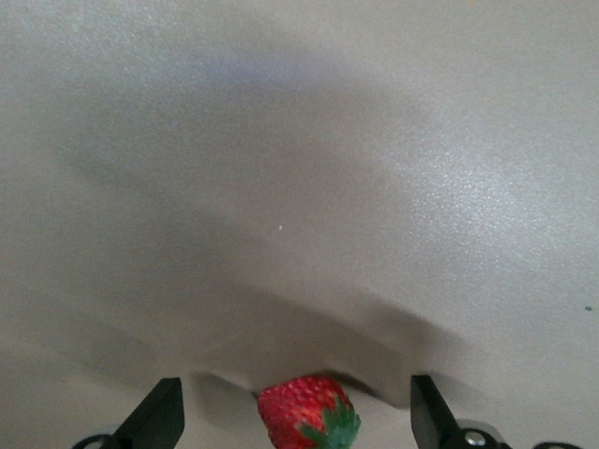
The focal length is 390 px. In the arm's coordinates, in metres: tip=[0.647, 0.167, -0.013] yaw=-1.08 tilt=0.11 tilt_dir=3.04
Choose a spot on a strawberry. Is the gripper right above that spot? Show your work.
Strawberry: at (308, 415)
Where the gripper would land: (297, 383)
Gap right in the image ≈ 0.007 m
Gap up in the image ≈ 0.010 m (measured parallel to the ground, though from here the point appears below the landing spot)
Image right, in the arm's axes = (cos(yaw), sin(yaw)) = (cos(-1.08), sin(-1.08)) = (0.471, -0.882)
Image up, in the arm's axes = (-sin(yaw), cos(yaw)) = (0.882, 0.471)
Move = gap right × image right + gap up × image up = 0.007 × (0.471, -0.882) + 0.010 × (0.882, 0.471) = (0.012, -0.001) m
New position = tip + move = (0.647, 0.167) + (0.012, -0.001) = (0.659, 0.166) m
Length of the move = √(0.012² + (-0.001)²) = 0.012 m
Lined up (within 0.02 m)? 0.012 < 0.02, so yes
